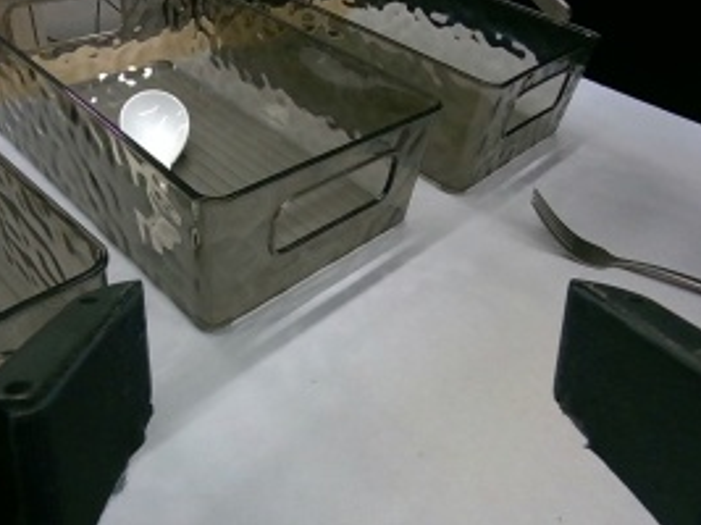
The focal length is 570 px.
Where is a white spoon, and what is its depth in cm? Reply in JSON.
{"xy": [153, 111], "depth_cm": 35.9}
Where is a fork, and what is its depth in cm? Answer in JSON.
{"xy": [589, 253], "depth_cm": 33.4}
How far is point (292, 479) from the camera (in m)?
0.217
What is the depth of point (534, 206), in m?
0.355
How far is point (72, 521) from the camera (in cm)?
6.7
